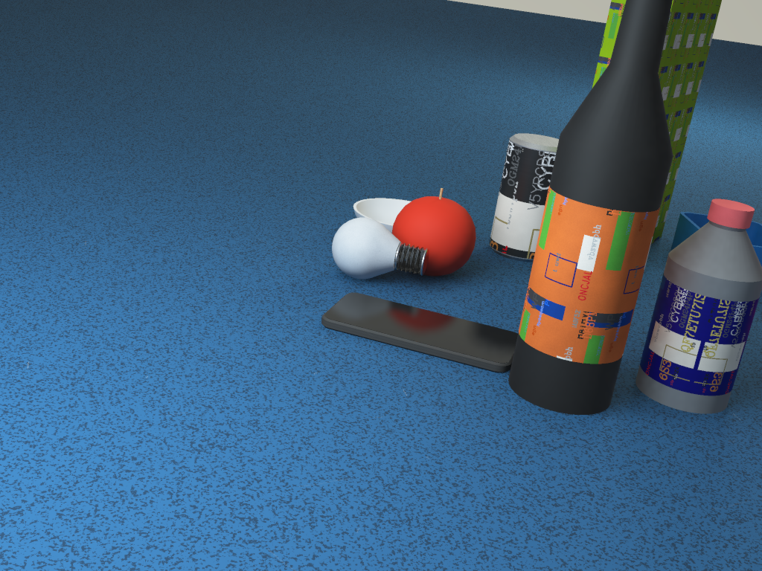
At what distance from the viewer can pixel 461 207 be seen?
910 millimetres

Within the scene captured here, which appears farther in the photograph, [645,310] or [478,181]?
[478,181]

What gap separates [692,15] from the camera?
99.8cm

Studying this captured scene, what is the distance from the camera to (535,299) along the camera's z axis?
684mm

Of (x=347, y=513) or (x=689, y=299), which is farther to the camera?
(x=689, y=299)

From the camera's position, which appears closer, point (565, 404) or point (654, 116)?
point (654, 116)

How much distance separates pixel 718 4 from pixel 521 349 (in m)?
0.59

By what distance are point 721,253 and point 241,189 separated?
585mm

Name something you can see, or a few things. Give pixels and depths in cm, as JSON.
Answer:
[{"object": "bottle", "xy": [703, 314], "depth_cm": 69.7}, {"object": "can", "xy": [522, 195], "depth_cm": 98.7}]

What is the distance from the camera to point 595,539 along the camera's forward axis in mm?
544

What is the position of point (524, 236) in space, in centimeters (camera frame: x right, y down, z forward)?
(14.6, -5.0, 99.9)

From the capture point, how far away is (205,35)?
2.36 meters

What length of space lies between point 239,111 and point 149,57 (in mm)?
468

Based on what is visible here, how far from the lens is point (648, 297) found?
0.96 m

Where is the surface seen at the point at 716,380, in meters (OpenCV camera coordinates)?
(0.245, 0.069, 0.714)

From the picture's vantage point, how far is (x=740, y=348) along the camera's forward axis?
714 mm

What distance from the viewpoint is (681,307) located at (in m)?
0.70

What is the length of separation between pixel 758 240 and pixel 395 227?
47.8cm
